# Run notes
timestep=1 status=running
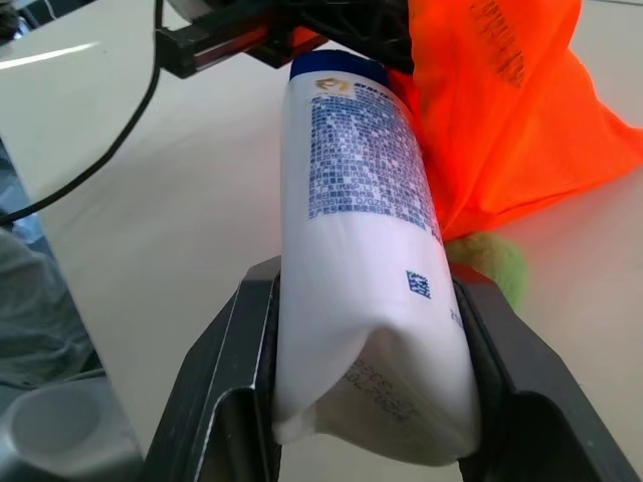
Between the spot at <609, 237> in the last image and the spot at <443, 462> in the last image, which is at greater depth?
the spot at <609, 237> in the last image
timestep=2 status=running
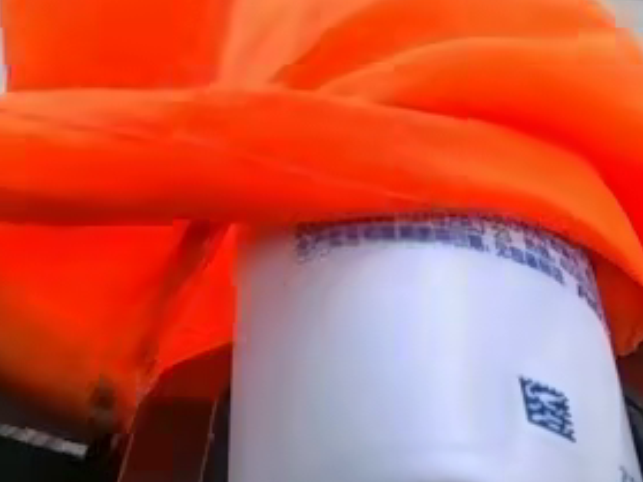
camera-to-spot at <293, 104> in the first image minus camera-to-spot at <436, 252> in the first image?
28 mm
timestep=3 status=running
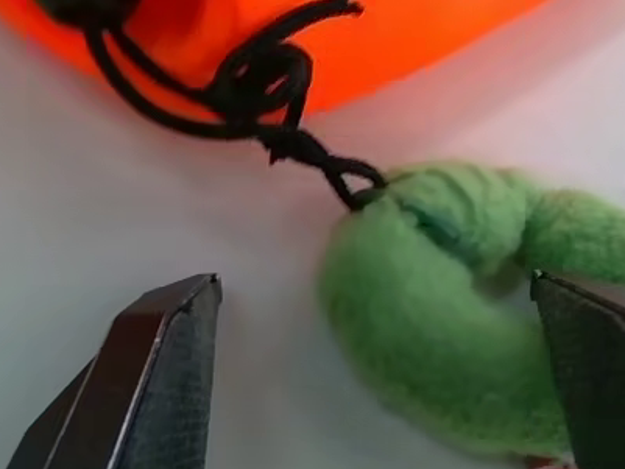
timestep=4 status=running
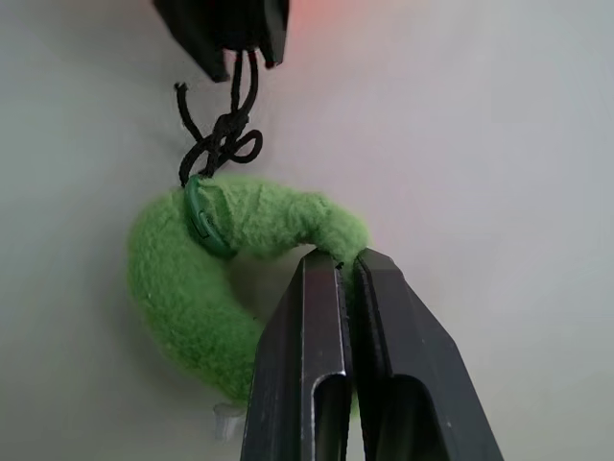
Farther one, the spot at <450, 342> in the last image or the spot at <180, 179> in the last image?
the spot at <180, 179> in the last image
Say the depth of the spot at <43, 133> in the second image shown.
65 mm
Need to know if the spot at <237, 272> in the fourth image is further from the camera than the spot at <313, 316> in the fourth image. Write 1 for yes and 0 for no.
1
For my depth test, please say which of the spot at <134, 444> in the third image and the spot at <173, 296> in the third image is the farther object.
the spot at <173, 296> in the third image
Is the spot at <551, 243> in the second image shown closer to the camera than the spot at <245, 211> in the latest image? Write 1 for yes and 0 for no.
1
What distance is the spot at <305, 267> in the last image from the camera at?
83 mm
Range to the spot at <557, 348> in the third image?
94 mm
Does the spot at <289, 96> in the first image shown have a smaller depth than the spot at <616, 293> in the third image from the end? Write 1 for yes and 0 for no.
0
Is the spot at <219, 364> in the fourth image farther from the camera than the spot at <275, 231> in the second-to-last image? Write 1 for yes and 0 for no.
0
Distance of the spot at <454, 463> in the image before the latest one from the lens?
99 mm
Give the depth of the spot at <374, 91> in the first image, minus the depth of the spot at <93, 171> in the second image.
33 mm
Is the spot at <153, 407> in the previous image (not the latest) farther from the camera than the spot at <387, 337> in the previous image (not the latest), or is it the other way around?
the spot at <387, 337> in the previous image (not the latest)
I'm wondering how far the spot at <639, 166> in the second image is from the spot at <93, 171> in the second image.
50 mm
